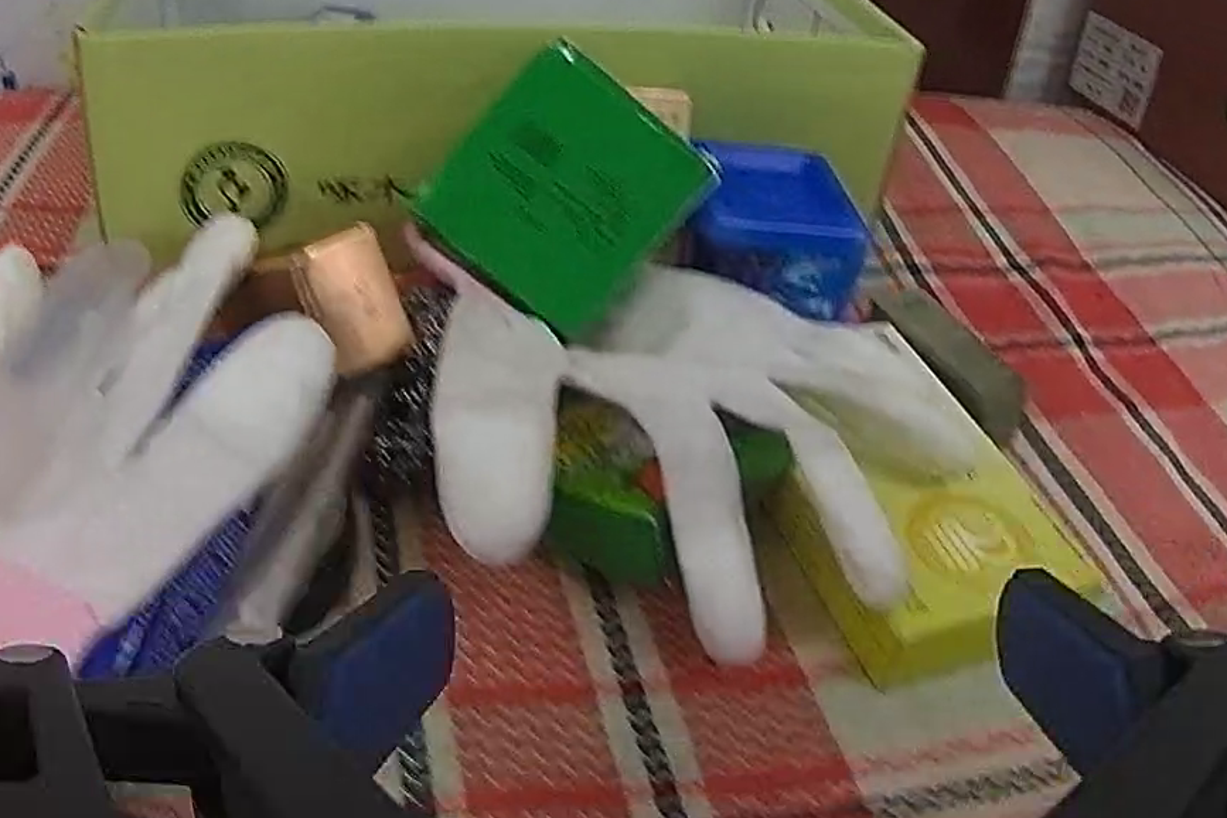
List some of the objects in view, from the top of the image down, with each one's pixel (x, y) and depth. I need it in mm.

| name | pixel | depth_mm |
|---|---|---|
| green box | [568, 183] | 282 |
| blue box | [779, 222] | 312 |
| white glove | [687, 347] | 285 |
| green box | [609, 517] | 233 |
| yellow box | [961, 539] | 262 |

